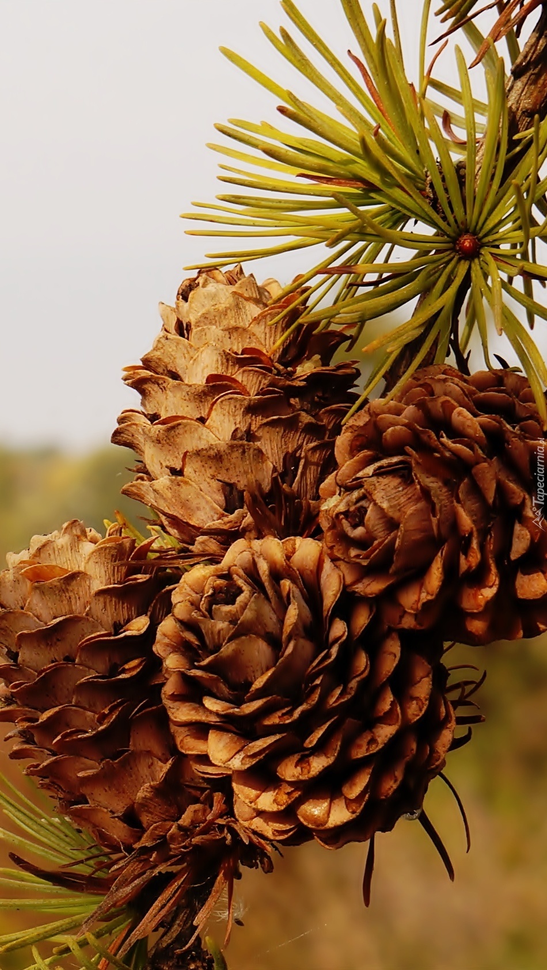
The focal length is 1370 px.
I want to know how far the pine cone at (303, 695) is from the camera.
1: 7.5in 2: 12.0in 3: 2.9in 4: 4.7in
4
